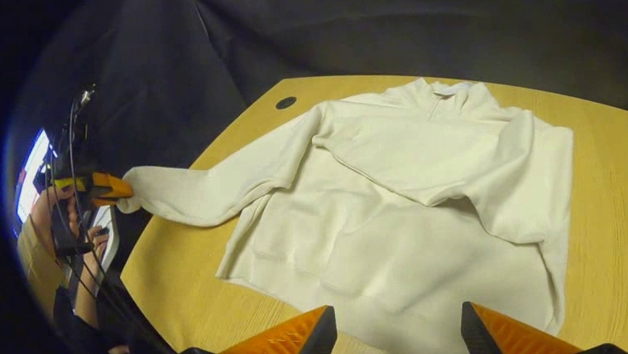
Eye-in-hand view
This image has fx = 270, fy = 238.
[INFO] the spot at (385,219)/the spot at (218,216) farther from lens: The spot at (218,216)
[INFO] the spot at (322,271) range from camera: 0.28m
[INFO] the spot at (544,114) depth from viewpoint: 0.33m
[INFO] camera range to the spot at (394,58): 0.55m
